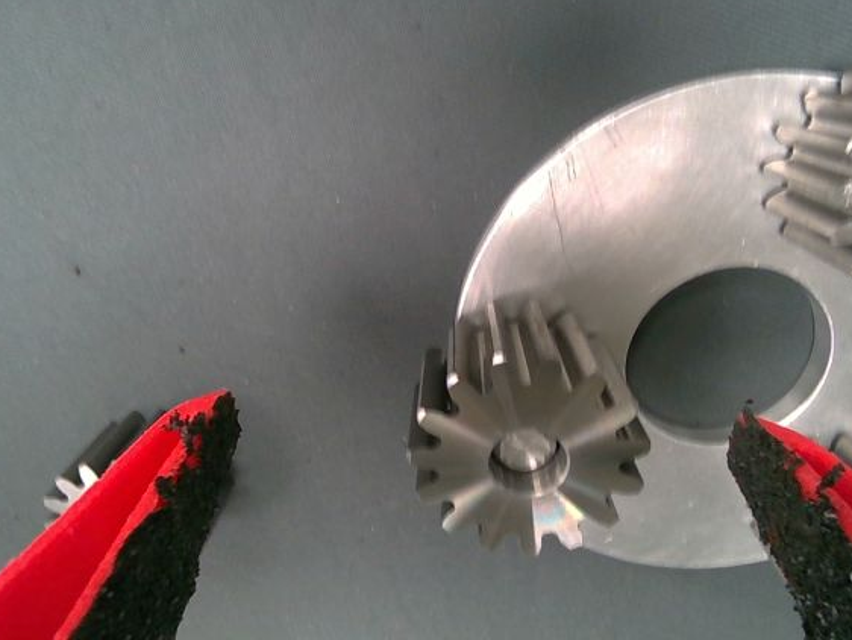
true width of the smaller gear at column 526, row 431 ... 5cm.
Distance (the round metal plate at column 648, row 200, the smaller gear at column 526, row 431) ... 6cm.
